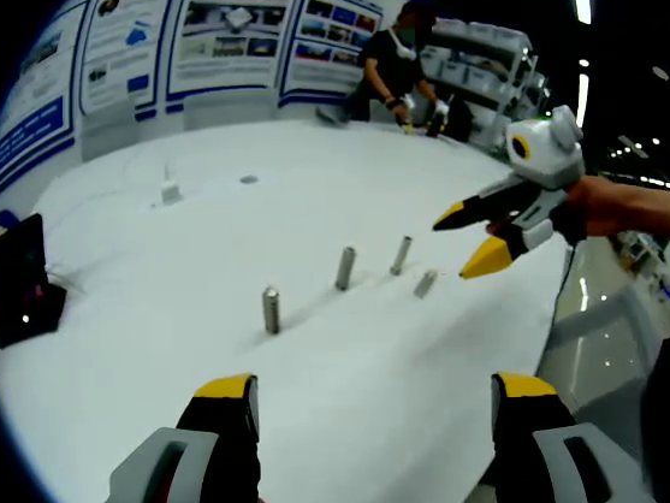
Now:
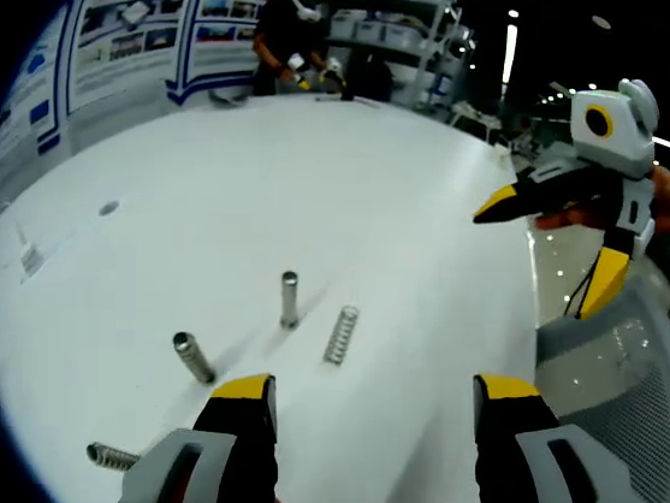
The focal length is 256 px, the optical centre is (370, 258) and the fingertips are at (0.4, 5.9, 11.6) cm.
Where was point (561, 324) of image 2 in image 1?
[570, 318]
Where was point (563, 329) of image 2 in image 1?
[569, 323]
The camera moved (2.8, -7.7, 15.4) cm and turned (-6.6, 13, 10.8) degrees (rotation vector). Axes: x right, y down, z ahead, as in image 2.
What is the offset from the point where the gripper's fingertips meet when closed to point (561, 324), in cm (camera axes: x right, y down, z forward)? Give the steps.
Same point in image 1: (570, 318)
Lens distortion: too large to triangulate
Depth by eye ~ 24.2 cm
Right of the camera ~ 23.3 cm
Down from the camera ~ 8.0 cm
Offset = (right, down, depth) - fingertips = (23.3, 8.0, 24.2) - (0.4, 5.9, 11.6) = (22.9, 2.1, 12.6) cm
Would closing now pinch that exact spot? no
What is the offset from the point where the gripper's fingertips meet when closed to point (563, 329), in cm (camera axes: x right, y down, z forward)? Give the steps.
Same point in image 1: (569, 323)
Lens distortion: too large to triangulate
Depth by eye ~ 23.6 cm
Right of the camera ~ 23.3 cm
Down from the camera ~ 8.5 cm
Offset = (right, down, depth) - fingertips = (23.3, 8.5, 23.6) - (0.4, 5.9, 11.6) = (22.9, 2.6, 12.0) cm
Would closing now pinch that exact spot? no
